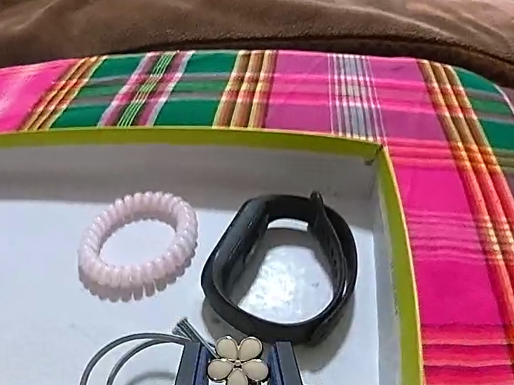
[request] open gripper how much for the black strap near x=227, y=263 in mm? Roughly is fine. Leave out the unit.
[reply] 54
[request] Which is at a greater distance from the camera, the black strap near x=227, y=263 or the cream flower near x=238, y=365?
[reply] black strap
